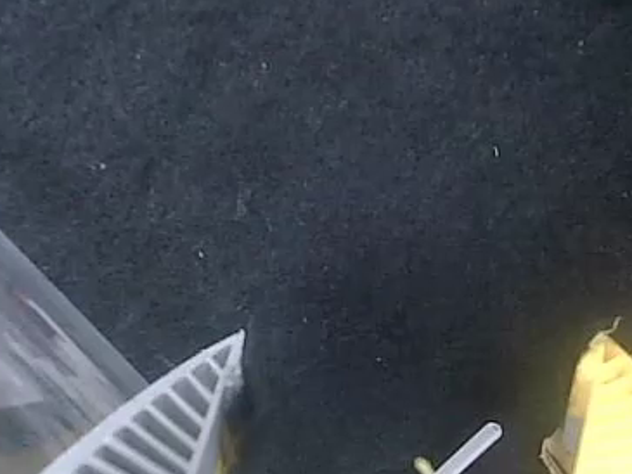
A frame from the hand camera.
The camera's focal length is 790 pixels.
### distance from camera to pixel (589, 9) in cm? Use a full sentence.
Looking through the camera, pixel (589, 9) is about 14.0 cm away.

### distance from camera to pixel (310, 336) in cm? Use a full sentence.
Looking through the camera, pixel (310, 336) is about 15.1 cm away.

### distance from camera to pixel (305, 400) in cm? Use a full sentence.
Looking through the camera, pixel (305, 400) is about 15.4 cm away.

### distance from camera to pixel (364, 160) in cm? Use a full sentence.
Looking through the camera, pixel (364, 160) is about 14.3 cm away.

